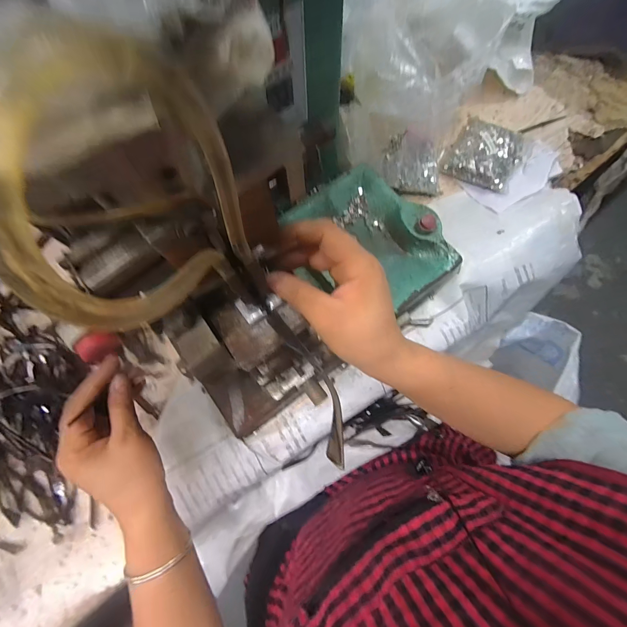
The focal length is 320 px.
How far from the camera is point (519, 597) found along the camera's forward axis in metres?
0.191

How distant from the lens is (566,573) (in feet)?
0.616

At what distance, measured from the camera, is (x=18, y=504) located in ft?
1.257

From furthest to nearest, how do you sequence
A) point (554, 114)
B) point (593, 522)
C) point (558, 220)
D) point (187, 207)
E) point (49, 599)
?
point (554, 114) > point (558, 220) > point (49, 599) > point (593, 522) > point (187, 207)

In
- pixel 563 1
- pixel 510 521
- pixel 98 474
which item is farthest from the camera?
pixel 563 1

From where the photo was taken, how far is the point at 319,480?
437 mm

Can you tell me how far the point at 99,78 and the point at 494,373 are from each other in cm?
32.6

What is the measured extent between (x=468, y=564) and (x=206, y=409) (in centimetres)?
31.1

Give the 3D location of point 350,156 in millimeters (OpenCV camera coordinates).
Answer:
(53, -223, 452)

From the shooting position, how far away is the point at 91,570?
371mm

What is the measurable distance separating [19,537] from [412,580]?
1.484 feet

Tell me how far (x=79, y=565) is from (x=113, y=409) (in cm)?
24.1

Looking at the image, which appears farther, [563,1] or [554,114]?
[563,1]

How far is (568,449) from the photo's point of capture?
0.792 ft

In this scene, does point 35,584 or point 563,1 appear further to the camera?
point 563,1

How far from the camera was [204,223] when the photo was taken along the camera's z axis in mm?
157

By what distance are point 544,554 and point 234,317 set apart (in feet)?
0.873

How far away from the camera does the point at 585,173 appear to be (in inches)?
23.22

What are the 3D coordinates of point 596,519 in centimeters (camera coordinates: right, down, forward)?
(17.8, 12.9, 20.0)

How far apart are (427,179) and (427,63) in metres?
0.149

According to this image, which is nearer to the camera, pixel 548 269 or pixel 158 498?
pixel 158 498

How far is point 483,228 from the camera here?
0.484 metres

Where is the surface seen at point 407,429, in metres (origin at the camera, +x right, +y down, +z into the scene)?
(0.146, 0.181, 0.496)
